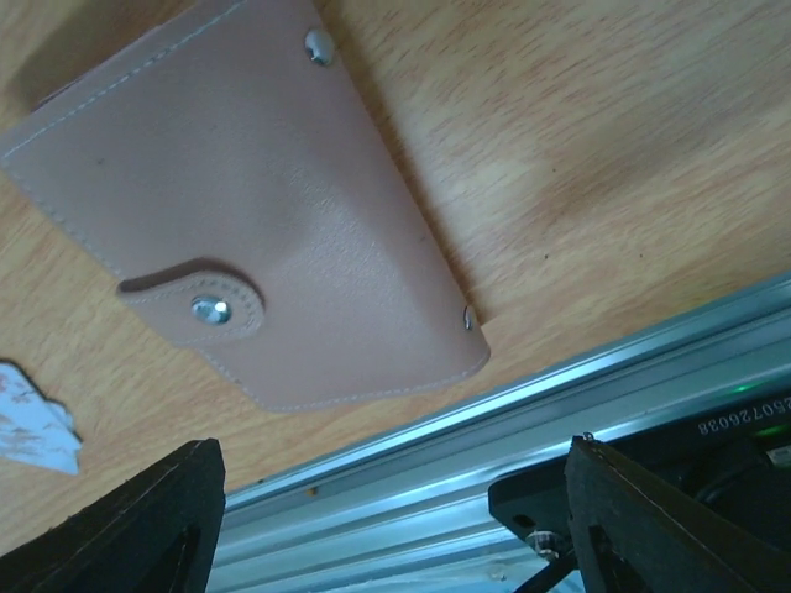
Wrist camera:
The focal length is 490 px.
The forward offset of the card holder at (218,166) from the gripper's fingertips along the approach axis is 3 centimeters.
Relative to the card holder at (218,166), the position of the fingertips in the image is lower.
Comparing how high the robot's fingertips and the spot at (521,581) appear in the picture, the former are higher.
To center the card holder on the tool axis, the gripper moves 4 centimeters to the left and 5 centimeters up.
